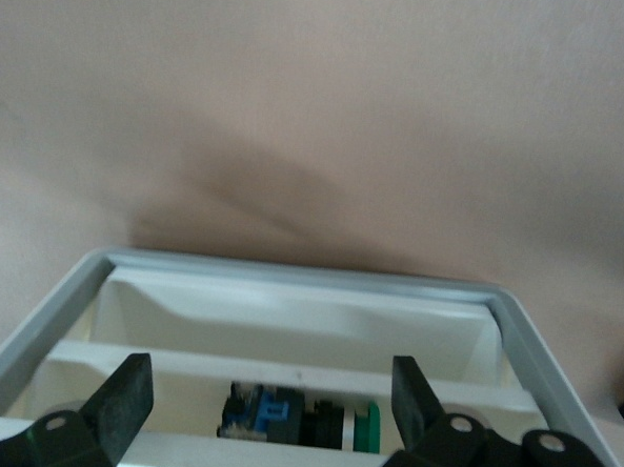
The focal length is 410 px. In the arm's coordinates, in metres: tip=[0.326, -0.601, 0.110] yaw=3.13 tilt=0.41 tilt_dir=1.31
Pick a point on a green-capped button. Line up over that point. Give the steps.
Green-capped button: at (305, 421)
Spot straight below the gripper: (300, 235)
Error right in the picture ~ 0.012 m
Error up in the picture ~ -0.045 m
Picture right, in the arm's axes = (cos(yaw), sin(yaw)) = (cos(3.13), sin(3.13)) = (-1.000, 0.012)
Picture up, in the arm's axes = (-sin(yaw), cos(yaw)) = (-0.012, -1.000)
Move = error right * picture right + error up * picture up = 0.012 * (-1.000, 0.012) + (-0.045) * (-0.012, -1.000) = (-0.011, 0.045) m
Goal = tip + move = (0.326, -0.601) + (-0.011, 0.045) = (0.315, -0.556) m
Distance to move = sqrt((-0.011)**2 + 0.045**2) = 0.046 m
Lined up already (within 0.02 m)? 0.046 >= 0.02, so no
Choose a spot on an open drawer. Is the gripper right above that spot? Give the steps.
Open drawer: at (295, 273)
Spot straight below the gripper: (300, 235)
Error right in the picture ~ -0.003 m
Error up in the picture ~ -0.022 m
Picture right, in the arm's axes = (cos(yaw), sin(yaw)) = (cos(3.13), sin(3.13)) = (-1.000, 0.012)
Picture up, in the arm's axes = (-sin(yaw), cos(yaw)) = (-0.012, -1.000)
Move = error right * picture right + error up * picture up = -0.003 * (-1.000, 0.012) + (-0.022) * (-0.012, -1.000) = (0.003, 0.022) m
Goal = tip + move = (0.326, -0.601) + (0.003, 0.022) = (0.329, -0.579) m
Distance to move = sqrt(0.003**2 + 0.022**2) = 0.022 m
Lined up (within 0.02 m)? 0.022 >= 0.02, so no
